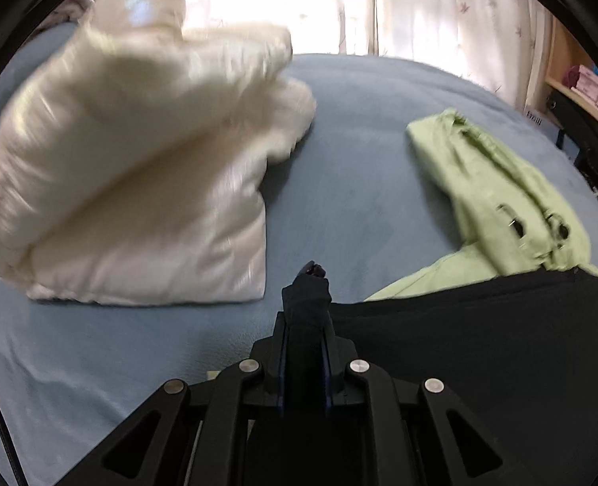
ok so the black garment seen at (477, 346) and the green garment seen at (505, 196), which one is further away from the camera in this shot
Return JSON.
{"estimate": "green garment"}
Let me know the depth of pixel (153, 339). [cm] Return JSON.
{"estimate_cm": 12.2}
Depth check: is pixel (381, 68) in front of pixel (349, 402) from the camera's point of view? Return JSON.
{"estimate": false}
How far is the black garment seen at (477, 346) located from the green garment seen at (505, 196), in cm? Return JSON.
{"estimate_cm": 16.6}
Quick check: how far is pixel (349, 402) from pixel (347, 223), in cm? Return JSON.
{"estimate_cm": 12.9}
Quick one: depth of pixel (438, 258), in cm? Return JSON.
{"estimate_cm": 15.4}
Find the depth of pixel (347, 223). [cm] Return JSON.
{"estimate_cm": 17.1}
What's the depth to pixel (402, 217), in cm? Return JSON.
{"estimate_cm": 17.7}
